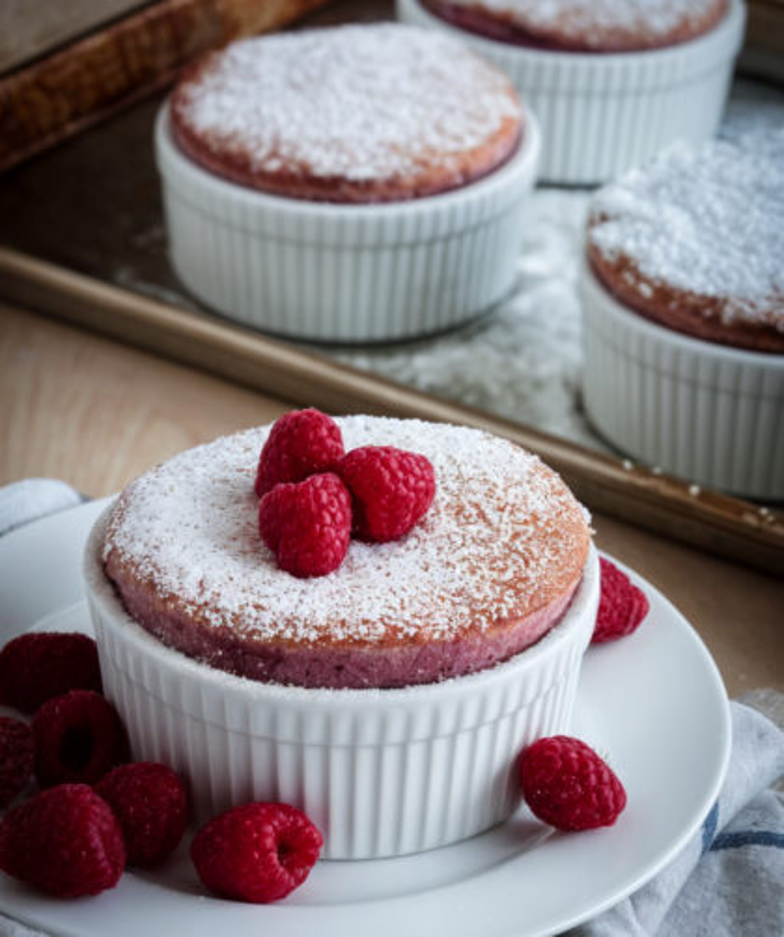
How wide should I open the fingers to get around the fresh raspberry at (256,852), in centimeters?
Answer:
2.2 centimeters.
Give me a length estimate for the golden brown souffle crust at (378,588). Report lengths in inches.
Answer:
3.4 inches.
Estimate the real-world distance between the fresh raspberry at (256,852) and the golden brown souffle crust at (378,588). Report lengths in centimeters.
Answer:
5.0 centimeters.
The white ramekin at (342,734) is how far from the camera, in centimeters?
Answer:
31.6 centimeters.
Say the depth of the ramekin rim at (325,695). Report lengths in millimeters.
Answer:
312 millimeters.
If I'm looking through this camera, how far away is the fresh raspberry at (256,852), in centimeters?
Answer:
30.8 centimeters.
